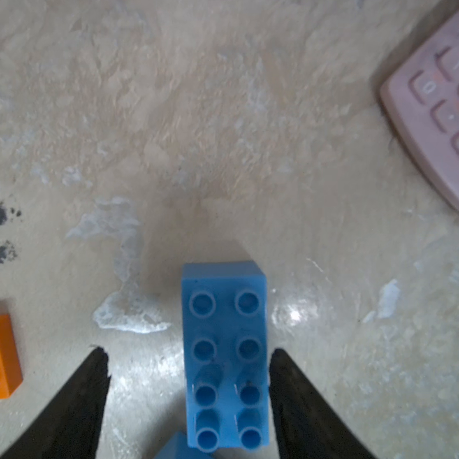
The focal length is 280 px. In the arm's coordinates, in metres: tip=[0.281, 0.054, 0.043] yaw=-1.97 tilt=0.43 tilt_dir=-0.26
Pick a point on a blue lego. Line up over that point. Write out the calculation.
Blue lego: at (224, 290)
Spot straight below the gripper: (186, 359)
Error right in the picture ≈ 0.014 m
Error up in the picture ≈ 0.024 m
Picture right, in the arm's axes = (cos(yaw), sin(yaw)) = (cos(-1.97), sin(-1.97)) = (-0.389, -0.921)
Picture up, in the arm's axes = (-sin(yaw), cos(yaw)) = (0.921, -0.389)
Move = error right × picture right + error up × picture up = 0.014 × (-0.389, -0.921) + 0.024 × (0.921, -0.389) = (0.017, -0.022) m
New position = tip + move = (0.281, 0.054) + (0.017, -0.022) = (0.298, 0.032) m
Length of the move = √(0.017² + (-0.022)²) = 0.028 m
Lined up before moving (within 0.02 m)? 0.028 ≥ 0.02, so no
